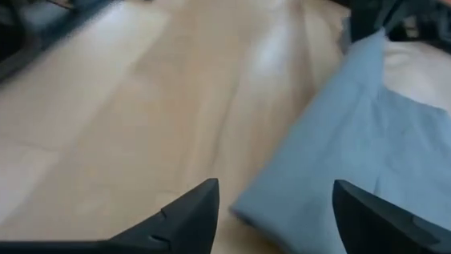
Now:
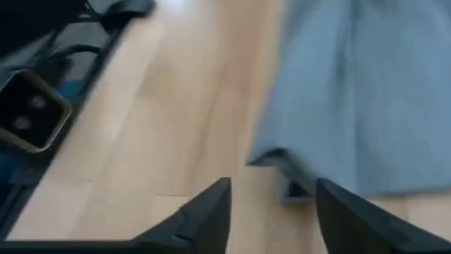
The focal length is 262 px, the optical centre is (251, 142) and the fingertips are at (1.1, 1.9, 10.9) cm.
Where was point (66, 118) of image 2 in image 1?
[29, 50]
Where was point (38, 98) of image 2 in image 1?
[5, 9]
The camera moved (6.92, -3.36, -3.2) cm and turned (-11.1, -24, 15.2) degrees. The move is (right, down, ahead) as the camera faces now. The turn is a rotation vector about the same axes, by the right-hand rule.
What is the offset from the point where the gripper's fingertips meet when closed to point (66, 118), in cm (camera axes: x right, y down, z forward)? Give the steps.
Same point in image 1: (29, 50)
Lens distortion: small
Without the rotation = (29, 50) rotated by (11.1, 24, -15.2) degrees = (148, 57)
Disparity in x = 148 - 66 = 82 px
Pixels from centre = 148 - 251 = -103 px
Depth = (focal length * move right - pixels from centre * move ahead) / disparity = (262 * 6.92 - (-103) * (-3.2)) / 82 = (1813.04 - 329.6) / 82 = 1483.44 / 82 = 18.1 cm
Right of the camera: about -13.0 cm
Down from the camera: about -1.7 cm
From the fingertips = (right, down, depth) - fingertips = (-13.0, -1.7, 18.1) - (1.1, 1.9, 10.9) = (-14.1, -3.6, 7.2) cm
Would the fingertips close on that exact spot? no
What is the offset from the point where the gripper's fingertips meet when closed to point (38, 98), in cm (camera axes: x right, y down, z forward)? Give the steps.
Same point in image 1: (5, 9)
Lens distortion: small
Without the rotation = (5, 9) rotated by (11.1, 24, -15.2) degrees = (123, 31)
Disparity in x = 123 - 38 = 85 px
Pixels from centre = 123 - 251 = -128 px
Depth = (focal length * move right - pixels from centre * move ahead) / disparity = (262 * 6.92 - (-128) * (-3.2)) / 85 = (1813.04 - 409.6) / 85 = 1403.44 / 85 = 16.5 cm
Right of the camera: about -13.6 cm
Down from the camera: about -2.9 cm
From the fingertips = (right, down, depth) - fingertips = (-13.6, -2.9, 16.5) - (1.1, 1.9, 10.9) = (-14.7, -4.8, 5.6) cm
Would the fingertips close on that exact spot? no
